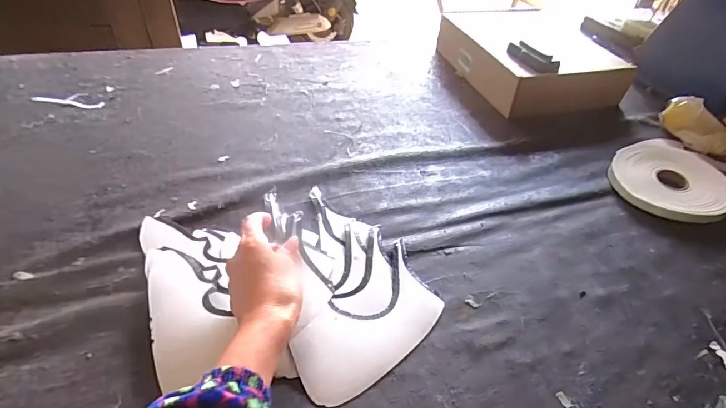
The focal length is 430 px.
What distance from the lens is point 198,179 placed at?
599mm

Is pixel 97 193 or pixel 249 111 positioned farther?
pixel 249 111

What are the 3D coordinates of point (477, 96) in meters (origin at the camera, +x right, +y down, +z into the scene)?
(0.234, -0.216, 0.864)

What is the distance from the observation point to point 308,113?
74.6cm

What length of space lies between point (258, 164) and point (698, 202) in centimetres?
64.4

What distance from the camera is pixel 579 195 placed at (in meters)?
0.625

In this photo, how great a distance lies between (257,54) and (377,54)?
26.2 cm

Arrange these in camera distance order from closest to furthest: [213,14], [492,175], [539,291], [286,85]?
[539,291], [492,175], [286,85], [213,14]

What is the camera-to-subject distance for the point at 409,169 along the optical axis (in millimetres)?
643

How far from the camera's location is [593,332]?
0.443m

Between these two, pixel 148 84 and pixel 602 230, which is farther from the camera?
pixel 148 84

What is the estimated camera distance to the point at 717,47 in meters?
0.848

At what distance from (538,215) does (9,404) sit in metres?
0.593

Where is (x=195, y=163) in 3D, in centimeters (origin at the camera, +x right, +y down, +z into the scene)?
(-22.8, -5.5, 62.4)

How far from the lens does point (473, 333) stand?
0.437 meters

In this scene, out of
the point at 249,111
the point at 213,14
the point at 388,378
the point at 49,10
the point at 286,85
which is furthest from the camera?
the point at 213,14

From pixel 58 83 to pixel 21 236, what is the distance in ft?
1.250

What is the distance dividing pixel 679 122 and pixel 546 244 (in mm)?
465

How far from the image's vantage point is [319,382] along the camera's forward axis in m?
0.388

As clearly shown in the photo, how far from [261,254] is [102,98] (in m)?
0.541

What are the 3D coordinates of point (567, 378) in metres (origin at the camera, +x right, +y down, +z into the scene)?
(0.201, 0.171, 0.403)

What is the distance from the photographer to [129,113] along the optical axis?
715mm
